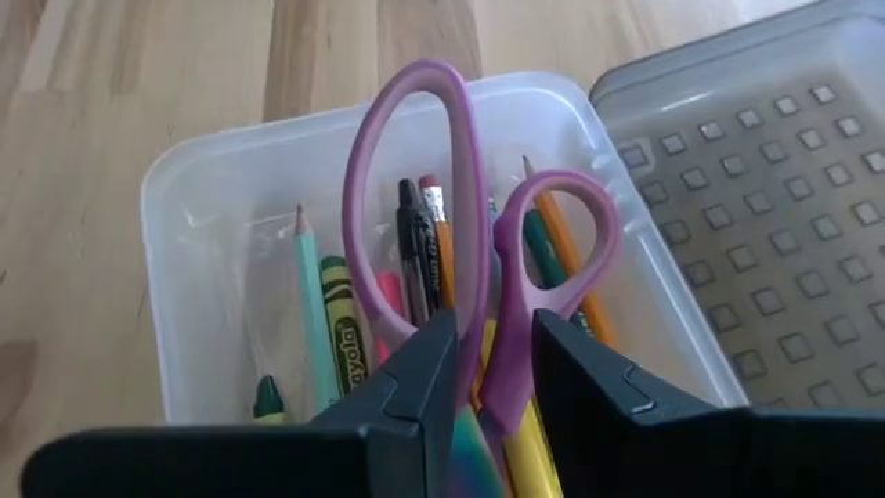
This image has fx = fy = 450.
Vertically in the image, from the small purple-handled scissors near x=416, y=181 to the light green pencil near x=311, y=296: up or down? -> down
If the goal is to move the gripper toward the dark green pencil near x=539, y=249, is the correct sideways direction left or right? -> right
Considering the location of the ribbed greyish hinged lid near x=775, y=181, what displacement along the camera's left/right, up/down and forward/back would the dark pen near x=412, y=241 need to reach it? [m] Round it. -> 0.14 right, 0.02 up, 0.04 forward
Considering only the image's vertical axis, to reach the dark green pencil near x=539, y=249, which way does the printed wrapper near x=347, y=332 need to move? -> up
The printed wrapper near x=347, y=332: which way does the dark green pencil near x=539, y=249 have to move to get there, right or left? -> left
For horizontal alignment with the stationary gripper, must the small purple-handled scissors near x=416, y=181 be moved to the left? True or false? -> False.
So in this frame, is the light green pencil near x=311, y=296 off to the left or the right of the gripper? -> left
